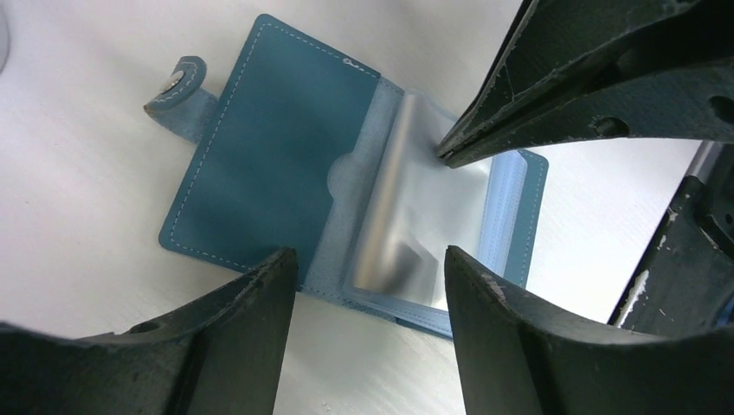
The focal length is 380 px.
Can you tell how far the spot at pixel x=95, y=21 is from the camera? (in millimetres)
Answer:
147 mm
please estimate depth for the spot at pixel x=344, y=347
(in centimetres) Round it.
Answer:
16 cm
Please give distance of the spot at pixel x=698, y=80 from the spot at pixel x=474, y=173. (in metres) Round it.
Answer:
0.12 m
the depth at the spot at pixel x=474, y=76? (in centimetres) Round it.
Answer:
20 cm
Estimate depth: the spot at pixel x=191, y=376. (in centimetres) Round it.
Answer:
6 cm
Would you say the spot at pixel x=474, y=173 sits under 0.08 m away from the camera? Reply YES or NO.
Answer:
NO
